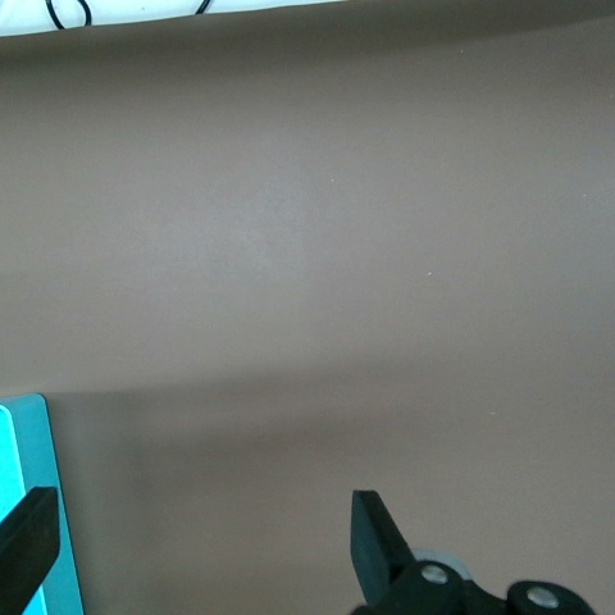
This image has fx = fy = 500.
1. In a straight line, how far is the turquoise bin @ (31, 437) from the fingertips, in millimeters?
397
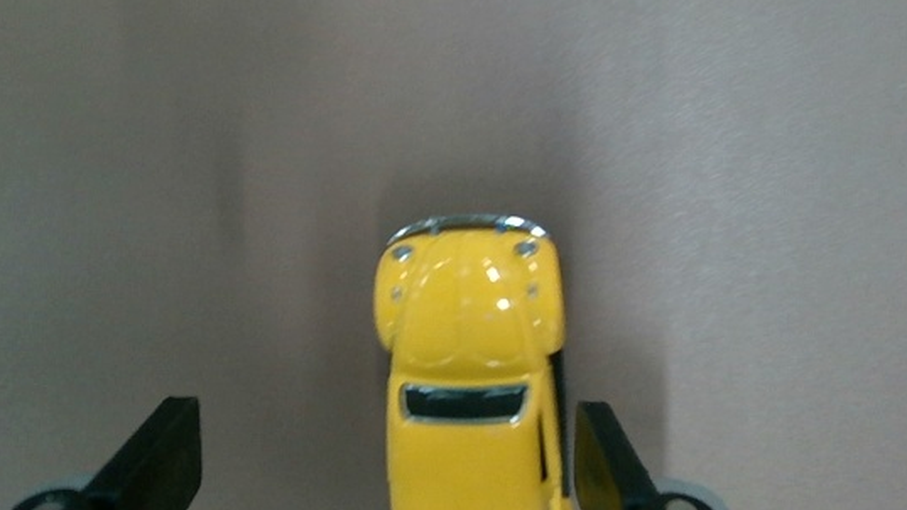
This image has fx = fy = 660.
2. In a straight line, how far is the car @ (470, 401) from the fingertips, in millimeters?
28
